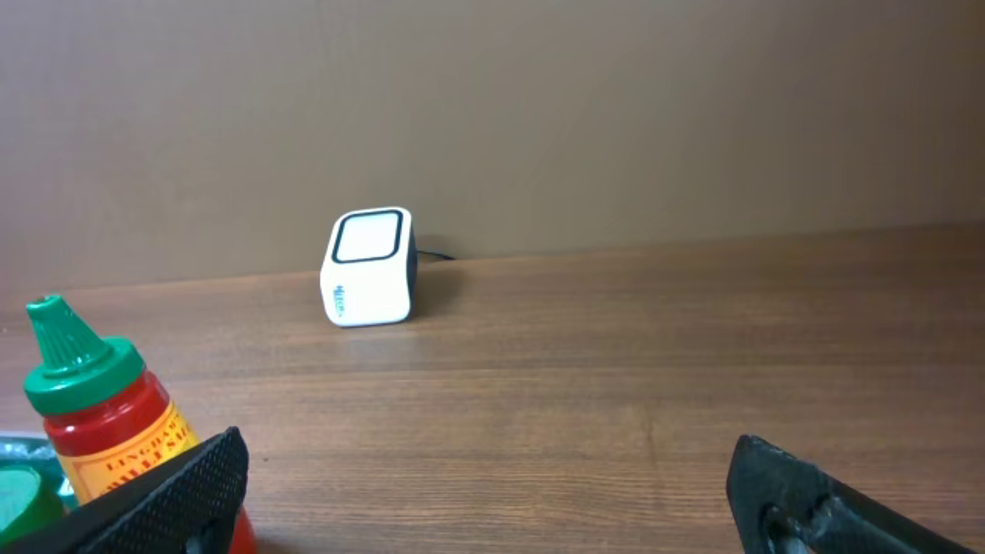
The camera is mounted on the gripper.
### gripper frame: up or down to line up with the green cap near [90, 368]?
Down

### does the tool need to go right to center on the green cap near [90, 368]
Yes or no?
No

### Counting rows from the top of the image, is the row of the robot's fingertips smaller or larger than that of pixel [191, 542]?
Smaller

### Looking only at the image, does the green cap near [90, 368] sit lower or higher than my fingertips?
Higher

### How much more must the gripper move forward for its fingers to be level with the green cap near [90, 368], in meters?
Roughly 0.097 m

